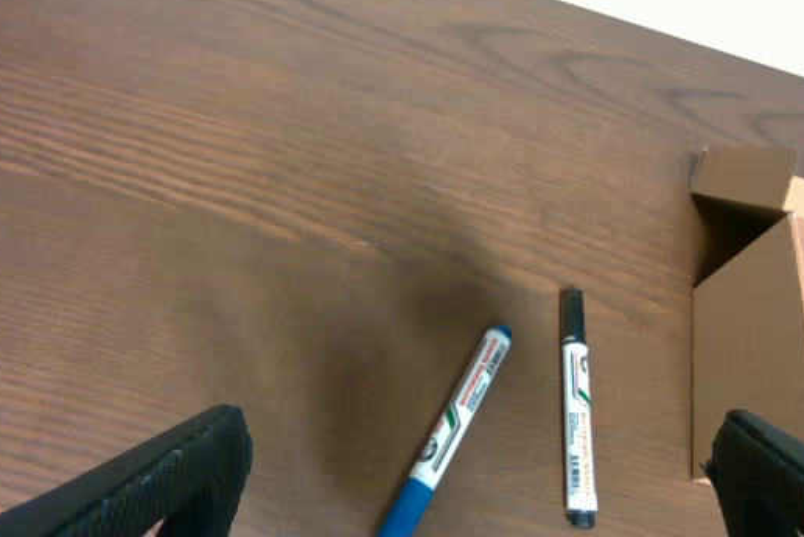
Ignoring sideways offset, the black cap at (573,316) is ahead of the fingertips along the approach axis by 20.2 cm.
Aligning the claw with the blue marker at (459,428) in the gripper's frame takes 0.9 cm to the left and 12.9 cm down.
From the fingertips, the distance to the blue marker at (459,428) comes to 18.5 cm.
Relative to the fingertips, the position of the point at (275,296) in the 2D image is higher.
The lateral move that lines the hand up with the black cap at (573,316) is 6.1 cm to the right.
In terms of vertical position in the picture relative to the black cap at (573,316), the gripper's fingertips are further down.
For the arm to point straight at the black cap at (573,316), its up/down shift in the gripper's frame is 10.3 cm down.
